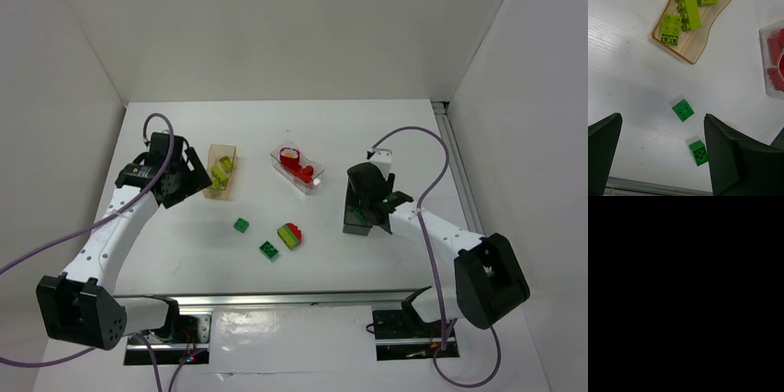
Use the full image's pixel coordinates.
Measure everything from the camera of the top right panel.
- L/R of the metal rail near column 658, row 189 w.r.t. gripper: left
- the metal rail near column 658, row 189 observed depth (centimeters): 38.1
